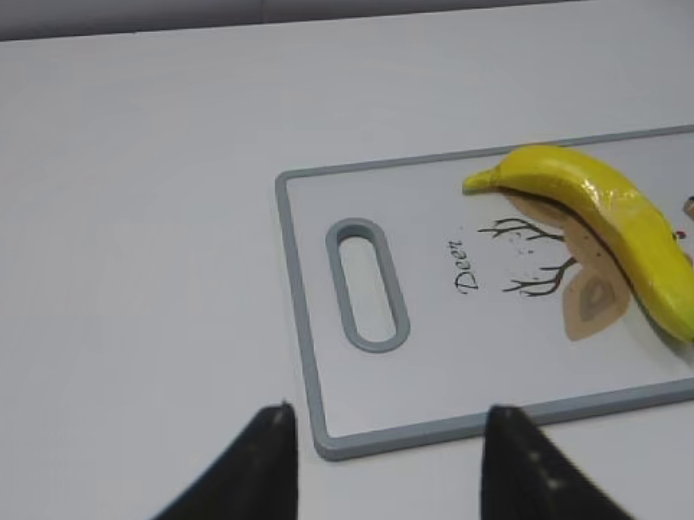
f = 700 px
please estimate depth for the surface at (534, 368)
407 millimetres.
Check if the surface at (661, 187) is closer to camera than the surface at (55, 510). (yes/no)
No.
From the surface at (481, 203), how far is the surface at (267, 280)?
162 millimetres.
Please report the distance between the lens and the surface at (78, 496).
369 millimetres.
